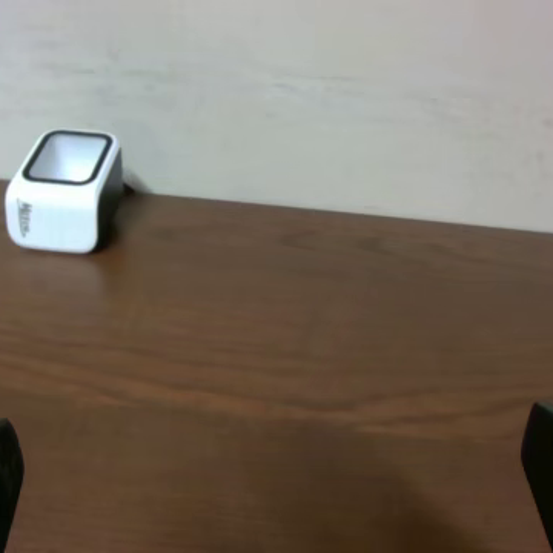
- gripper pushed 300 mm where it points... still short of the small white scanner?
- yes
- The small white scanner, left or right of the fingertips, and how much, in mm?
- I'd say 183 mm left.
